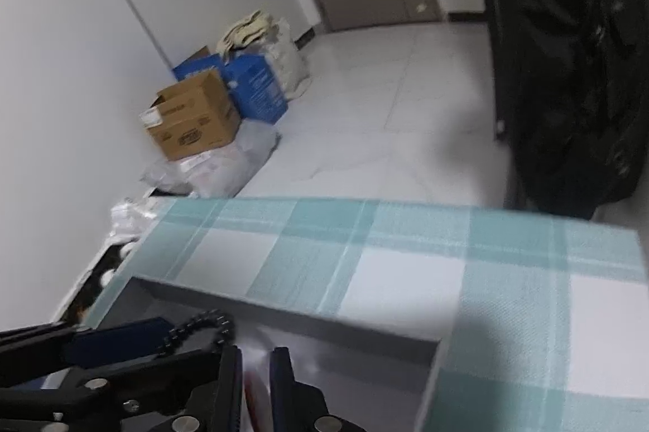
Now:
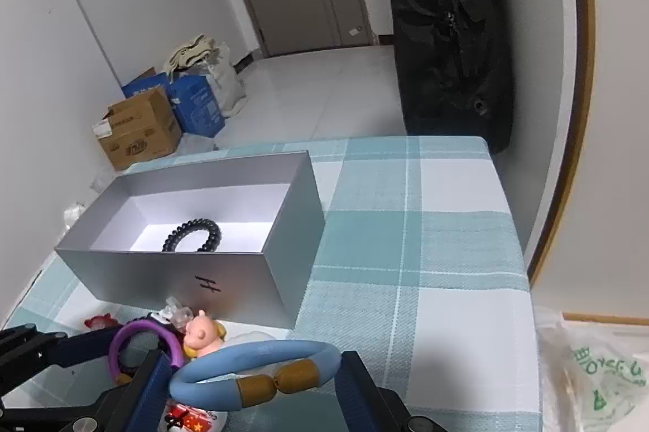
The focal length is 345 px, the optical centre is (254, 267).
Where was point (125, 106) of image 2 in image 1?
[176, 92]
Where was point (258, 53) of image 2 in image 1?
[320, 28]
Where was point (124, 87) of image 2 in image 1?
[174, 69]
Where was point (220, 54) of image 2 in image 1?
[280, 31]
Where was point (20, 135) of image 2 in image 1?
[58, 129]
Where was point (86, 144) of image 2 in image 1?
[133, 135]
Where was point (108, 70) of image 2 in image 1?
[155, 53]
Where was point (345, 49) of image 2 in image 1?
[413, 26]
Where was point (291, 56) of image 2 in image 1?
[356, 32]
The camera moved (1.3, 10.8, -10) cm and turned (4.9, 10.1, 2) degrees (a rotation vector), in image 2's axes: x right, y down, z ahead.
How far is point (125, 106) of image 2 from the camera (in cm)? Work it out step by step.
Same point in image 1: (176, 92)
Lens distortion: too large to triangulate
Depth ≈ 113.4 cm
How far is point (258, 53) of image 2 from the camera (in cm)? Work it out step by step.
Same point in image 1: (320, 28)
Lens distortion: too large to triangulate
Depth ≈ 225.9 cm
